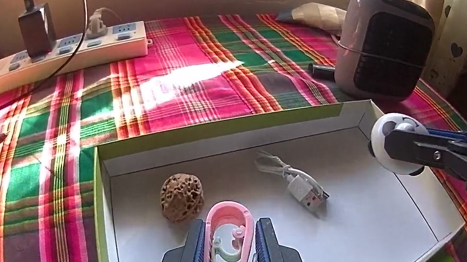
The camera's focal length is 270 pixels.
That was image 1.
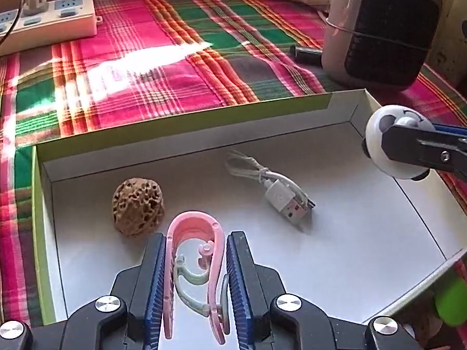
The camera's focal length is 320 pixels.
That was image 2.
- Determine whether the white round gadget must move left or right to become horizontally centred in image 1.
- Left.
